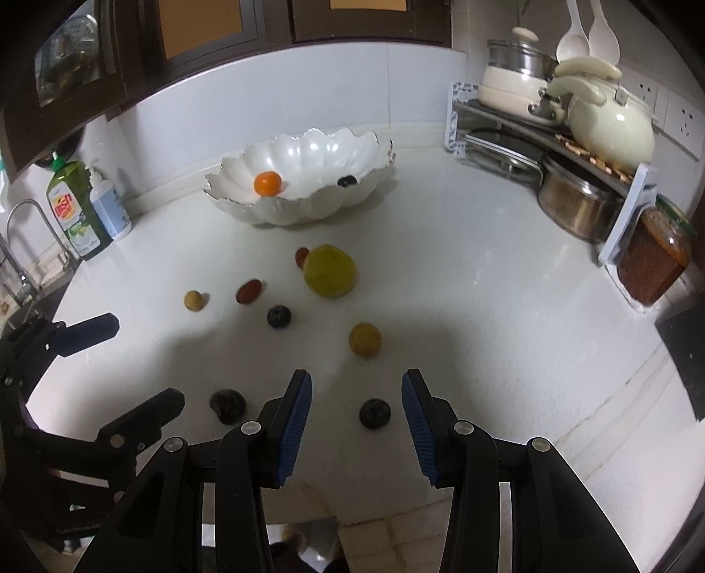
### Of the spot at x=348, y=502 and the spot at x=304, y=210, which one is farther from the camera? Answer in a sentence.
The spot at x=304, y=210 lies farther out.

### Pick the nearer of the spot at x=470, y=440 and the spot at x=514, y=182. Answer in a sentence.
The nearer one is the spot at x=470, y=440.

### What's the range from the camera to the spot at x=543, y=345 in centimetres? Tell me briefly.
Depth: 21.1 cm.

### Report the depth value at the spot at x=514, y=277. In centimetres, please. Tell me briefly.
About 26.7 cm from the camera.

